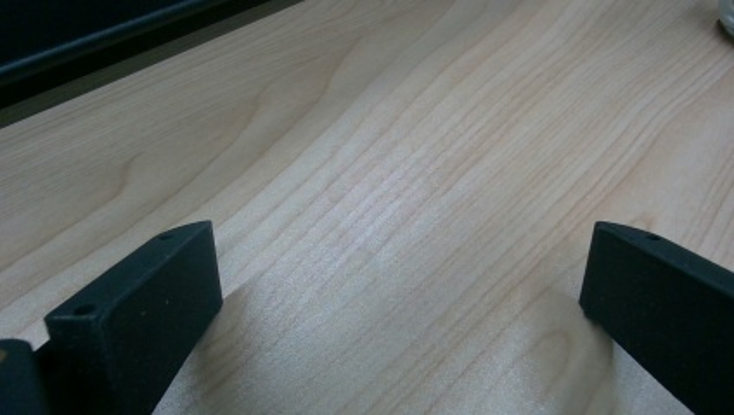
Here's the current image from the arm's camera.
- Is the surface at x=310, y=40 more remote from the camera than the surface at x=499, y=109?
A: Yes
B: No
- A
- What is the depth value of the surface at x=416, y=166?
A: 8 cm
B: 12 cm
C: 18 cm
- B
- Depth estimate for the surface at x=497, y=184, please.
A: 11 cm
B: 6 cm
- A
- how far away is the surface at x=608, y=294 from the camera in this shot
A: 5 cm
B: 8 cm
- B
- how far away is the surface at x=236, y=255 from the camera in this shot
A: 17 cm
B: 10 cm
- B
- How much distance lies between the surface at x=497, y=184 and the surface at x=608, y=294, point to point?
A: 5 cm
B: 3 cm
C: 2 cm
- A
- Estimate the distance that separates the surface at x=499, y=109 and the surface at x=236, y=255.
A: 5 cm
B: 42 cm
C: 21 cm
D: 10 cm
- D
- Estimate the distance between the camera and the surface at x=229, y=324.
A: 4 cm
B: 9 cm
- B
